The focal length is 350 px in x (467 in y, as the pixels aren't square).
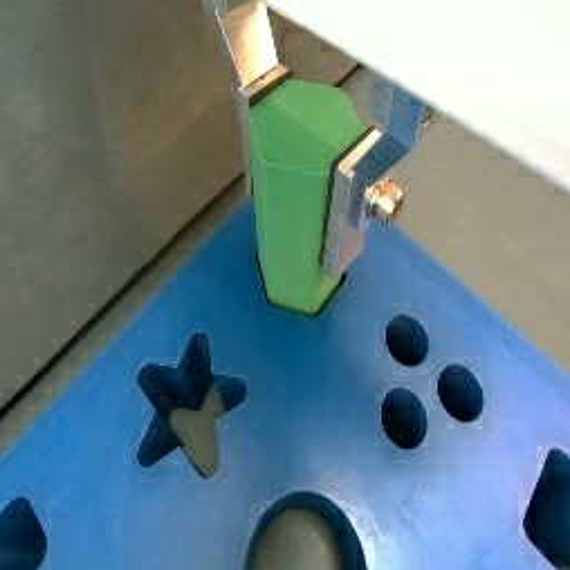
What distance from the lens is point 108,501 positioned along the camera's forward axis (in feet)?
0.415

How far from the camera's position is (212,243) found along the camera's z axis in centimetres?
17.2

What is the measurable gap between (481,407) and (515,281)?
0.361 feet

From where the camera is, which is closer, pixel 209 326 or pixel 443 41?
pixel 443 41

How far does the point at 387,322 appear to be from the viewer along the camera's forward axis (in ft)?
0.513

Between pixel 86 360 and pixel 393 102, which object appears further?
pixel 86 360

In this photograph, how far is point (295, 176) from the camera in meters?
0.115

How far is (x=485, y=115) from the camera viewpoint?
66mm

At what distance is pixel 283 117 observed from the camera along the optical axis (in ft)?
0.412

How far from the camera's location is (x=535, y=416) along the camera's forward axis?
0.464 feet

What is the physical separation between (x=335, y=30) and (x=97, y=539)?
14.3cm

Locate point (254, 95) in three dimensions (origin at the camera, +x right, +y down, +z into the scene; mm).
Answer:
(-11, -52, 128)

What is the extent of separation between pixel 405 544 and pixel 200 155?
0.642 feet

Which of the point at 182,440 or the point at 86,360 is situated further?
the point at 86,360

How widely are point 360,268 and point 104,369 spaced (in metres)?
0.118

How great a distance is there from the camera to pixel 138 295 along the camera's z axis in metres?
0.213

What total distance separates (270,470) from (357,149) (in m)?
0.092

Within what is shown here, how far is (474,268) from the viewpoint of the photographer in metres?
0.226

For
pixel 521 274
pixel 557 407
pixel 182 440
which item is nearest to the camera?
pixel 557 407

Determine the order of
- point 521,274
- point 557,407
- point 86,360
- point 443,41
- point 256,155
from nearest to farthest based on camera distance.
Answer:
point 443,41 < point 256,155 < point 557,407 < point 86,360 < point 521,274

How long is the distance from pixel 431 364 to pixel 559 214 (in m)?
0.173

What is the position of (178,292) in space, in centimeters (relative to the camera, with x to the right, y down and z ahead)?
(-4.9, 0.3, 16.1)

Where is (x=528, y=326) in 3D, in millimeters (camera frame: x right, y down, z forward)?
(146, 19, 212)
